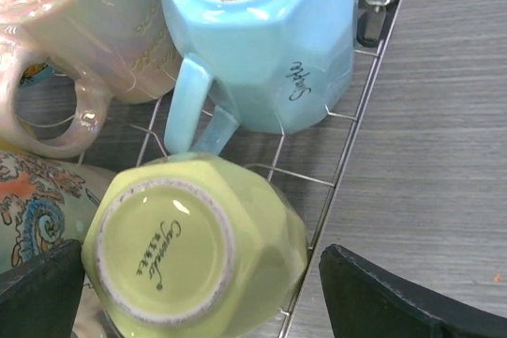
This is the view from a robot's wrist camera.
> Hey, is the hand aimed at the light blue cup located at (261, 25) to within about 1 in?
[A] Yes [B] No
B
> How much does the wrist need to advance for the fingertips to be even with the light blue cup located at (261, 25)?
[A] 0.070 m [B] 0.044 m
B
